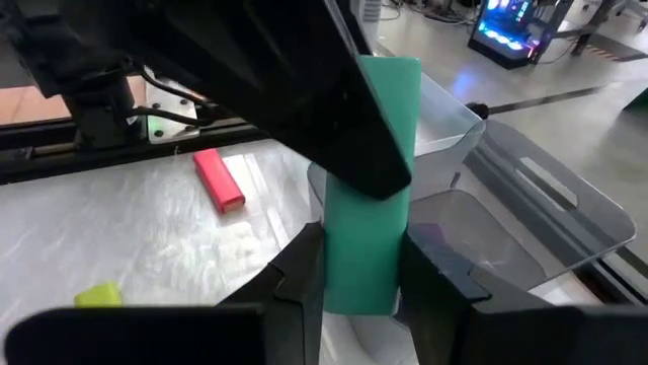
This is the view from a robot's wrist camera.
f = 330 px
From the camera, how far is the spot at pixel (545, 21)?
~101.3 in
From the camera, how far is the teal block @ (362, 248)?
~3.8 in
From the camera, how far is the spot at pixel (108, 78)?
~11.5 in
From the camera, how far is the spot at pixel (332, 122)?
~3.2 in
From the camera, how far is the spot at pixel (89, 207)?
~11.6 in
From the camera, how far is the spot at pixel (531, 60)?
~106.8 in
